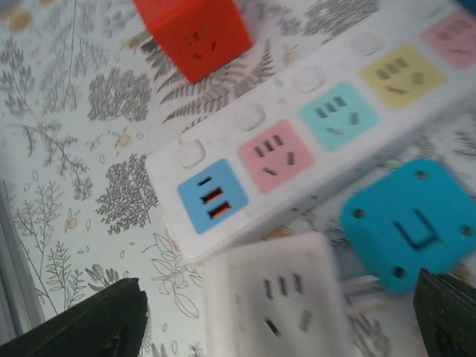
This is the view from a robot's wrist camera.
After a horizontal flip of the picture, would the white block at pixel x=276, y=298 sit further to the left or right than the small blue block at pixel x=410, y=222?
Right.
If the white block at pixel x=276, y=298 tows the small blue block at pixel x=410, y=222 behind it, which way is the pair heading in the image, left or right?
Left.
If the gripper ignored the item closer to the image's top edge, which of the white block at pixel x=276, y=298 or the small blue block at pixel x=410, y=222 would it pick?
The white block.
